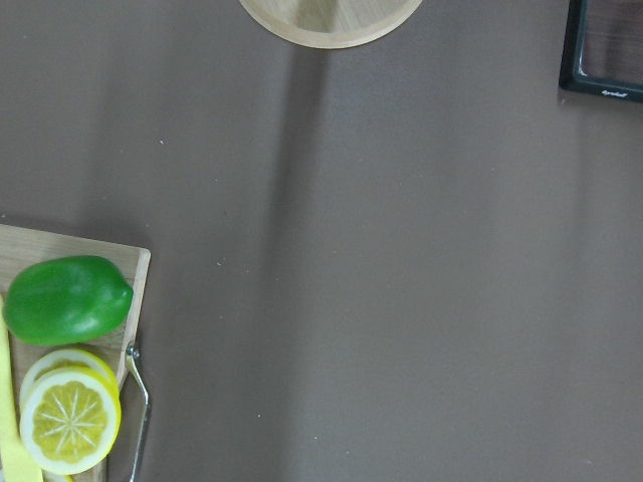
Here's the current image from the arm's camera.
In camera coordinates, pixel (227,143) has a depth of 13 inches.
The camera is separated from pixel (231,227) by 12 inches.
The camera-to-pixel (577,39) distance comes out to 12 inches.
